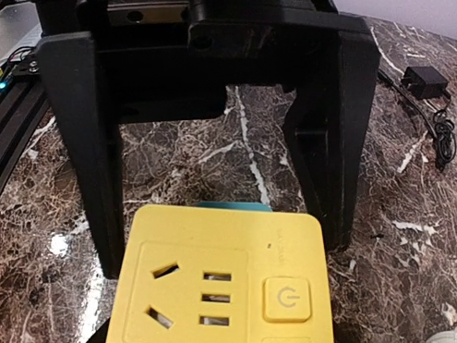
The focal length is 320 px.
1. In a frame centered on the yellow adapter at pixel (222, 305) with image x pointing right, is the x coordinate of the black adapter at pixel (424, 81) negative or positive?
Positive
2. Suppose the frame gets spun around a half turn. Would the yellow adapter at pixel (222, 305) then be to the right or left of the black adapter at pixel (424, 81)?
Right
